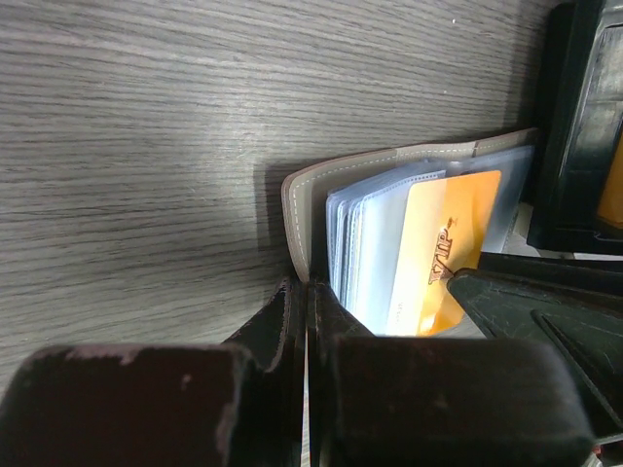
Is it the spot at pixel column 589, row 334 or the spot at pixel column 192, row 153 that's farther from the camera?
spot at pixel column 589, row 334
I want to know how far the spot at pixel column 515, row 180 is from the camera. (Unit: inches) Leave out the unit.
7.6
depth from camera for the spot at pixel column 514, row 108
(Unit: inches) Leave out the unit.
7.3
